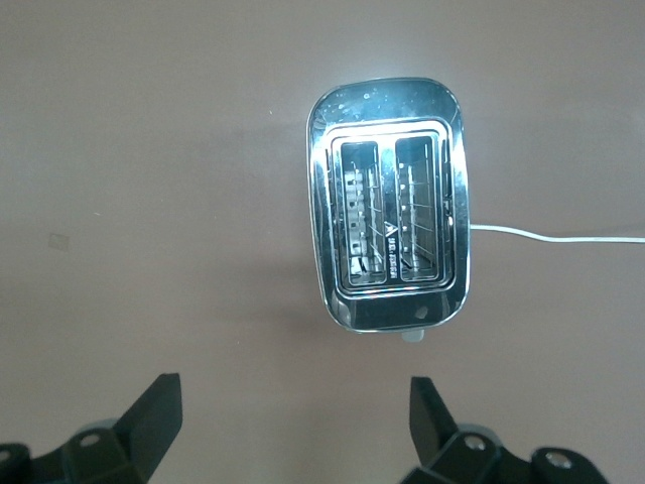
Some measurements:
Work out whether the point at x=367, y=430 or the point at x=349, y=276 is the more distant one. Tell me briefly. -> The point at x=367, y=430, by depth.
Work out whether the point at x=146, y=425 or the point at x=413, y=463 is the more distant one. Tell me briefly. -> The point at x=413, y=463, by depth.
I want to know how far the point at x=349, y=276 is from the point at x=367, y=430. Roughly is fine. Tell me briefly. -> Just about 342 mm.
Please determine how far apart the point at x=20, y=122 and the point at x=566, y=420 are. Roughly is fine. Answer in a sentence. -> The distance is about 929 mm.
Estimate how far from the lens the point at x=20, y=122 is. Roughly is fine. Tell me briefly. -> 549 mm or so.
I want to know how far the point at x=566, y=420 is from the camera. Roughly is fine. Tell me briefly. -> 604 mm.
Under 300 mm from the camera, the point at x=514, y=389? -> no
